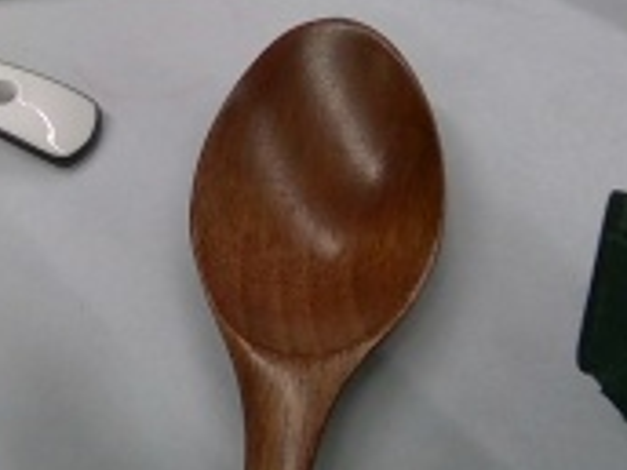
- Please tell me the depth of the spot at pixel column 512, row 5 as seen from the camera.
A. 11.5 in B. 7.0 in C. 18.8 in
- B
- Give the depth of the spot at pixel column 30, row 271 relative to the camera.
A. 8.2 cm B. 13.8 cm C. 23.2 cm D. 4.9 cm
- B
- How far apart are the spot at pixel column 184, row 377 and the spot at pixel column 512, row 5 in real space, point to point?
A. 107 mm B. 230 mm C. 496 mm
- A
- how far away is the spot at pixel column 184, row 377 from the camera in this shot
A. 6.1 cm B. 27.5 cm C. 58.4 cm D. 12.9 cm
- D
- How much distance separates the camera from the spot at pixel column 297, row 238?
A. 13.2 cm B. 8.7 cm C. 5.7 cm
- A
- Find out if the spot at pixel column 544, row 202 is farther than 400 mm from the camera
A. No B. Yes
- A
